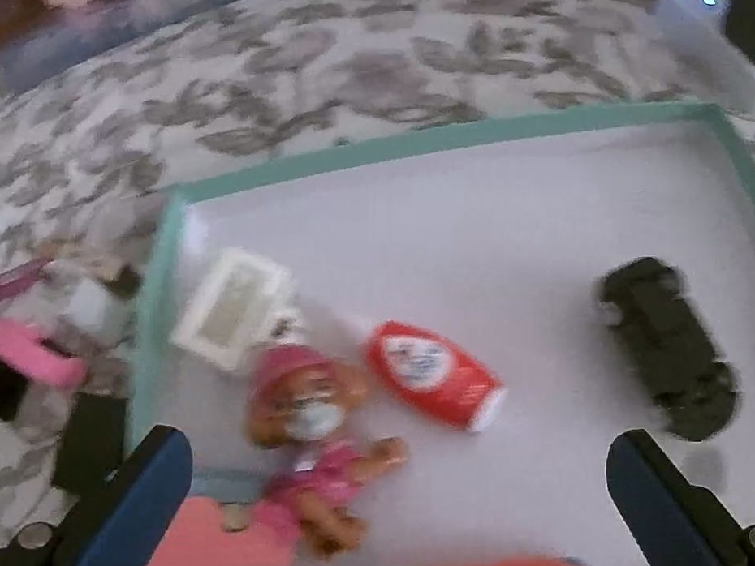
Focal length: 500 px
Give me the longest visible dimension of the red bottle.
5.6 cm
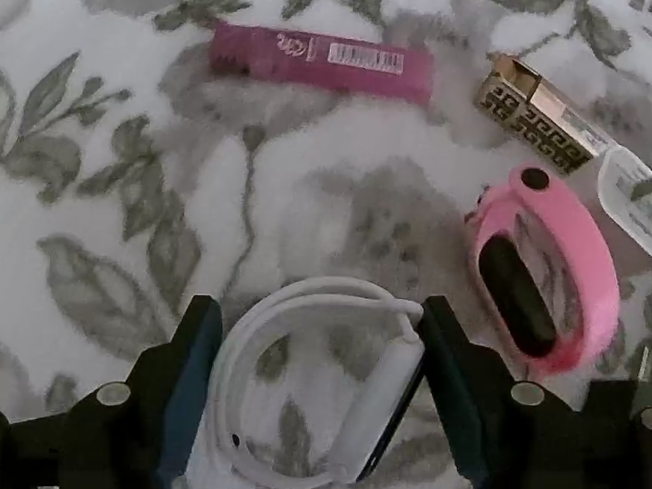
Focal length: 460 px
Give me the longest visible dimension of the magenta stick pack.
8.1 cm
